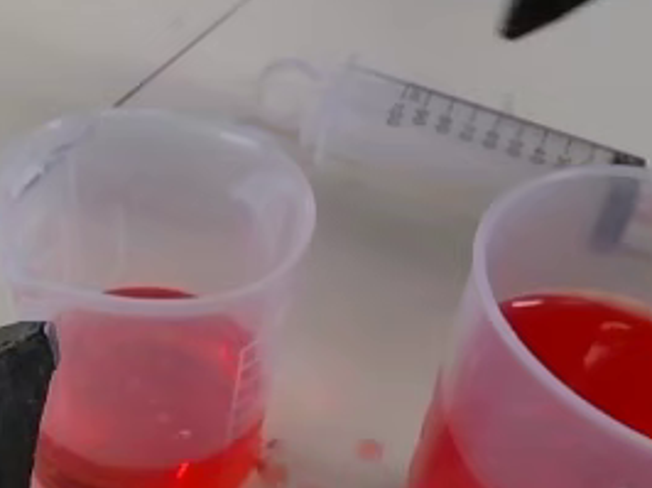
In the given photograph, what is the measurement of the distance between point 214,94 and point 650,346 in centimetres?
23.8

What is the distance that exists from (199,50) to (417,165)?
0.134 meters

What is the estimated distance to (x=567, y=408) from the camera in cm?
16.4

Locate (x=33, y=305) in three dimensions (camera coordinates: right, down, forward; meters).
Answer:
(-0.062, 0.013, 0.202)

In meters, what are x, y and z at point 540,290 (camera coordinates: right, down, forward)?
(0.052, 0.012, 0.238)

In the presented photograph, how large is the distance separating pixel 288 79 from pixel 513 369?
0.939 ft

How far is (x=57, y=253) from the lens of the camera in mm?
253

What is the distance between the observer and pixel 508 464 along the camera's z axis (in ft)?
0.593

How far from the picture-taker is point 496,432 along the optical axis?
0.593ft

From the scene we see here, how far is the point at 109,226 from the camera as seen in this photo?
0.258 m

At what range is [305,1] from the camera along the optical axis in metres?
0.502

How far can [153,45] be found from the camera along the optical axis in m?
0.444

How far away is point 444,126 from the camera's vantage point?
36.5cm

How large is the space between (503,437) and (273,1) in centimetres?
36.0

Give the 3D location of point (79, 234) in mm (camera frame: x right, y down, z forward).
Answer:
(-66, -2, 255)

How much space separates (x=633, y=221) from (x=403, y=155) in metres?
0.149

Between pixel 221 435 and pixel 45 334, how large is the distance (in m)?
0.144

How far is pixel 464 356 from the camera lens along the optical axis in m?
0.190
